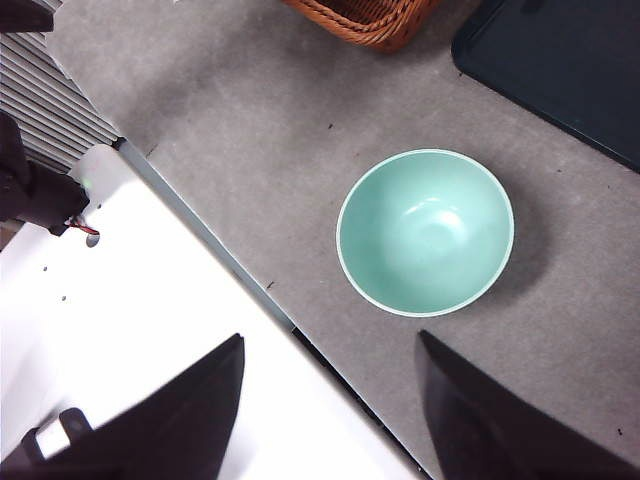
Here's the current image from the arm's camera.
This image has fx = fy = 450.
Operator: Depth of pixel (340, 242) from the viewer (centimetres)? Tell me briefly.
Robot: The camera is 33.7 centimetres from pixel (340, 242).
Operator: what depth is pixel (138, 291) at
(in centimetres) Tell me briefly.
Robot: Roughly 45.0 centimetres.
Operator: What's the z-distance of pixel (144, 33) from the camera (centimetres)? Tell me briefly.
Robot: About 56.1 centimetres from the camera.
Operator: What depth would a depth sensor at the camera report for pixel (297, 161) (centimetres)? Tell me briefly.
Robot: I'd estimate 42.6 centimetres.
Operator: Of pixel (246, 449) and pixel (84, 461), which sits deeper in the scene? Tell me briefly.
Robot: Pixel (246, 449) is deeper.
Operator: Pixel (418, 45) is how far from pixel (84, 461) (centimetres)? Tell me briefly.
Robot: Straight line: 42.1 centimetres.
Operator: Find the depth of pixel (418, 45). (in centimetres) Tell me briefly.
Robot: 41.3 centimetres or so.
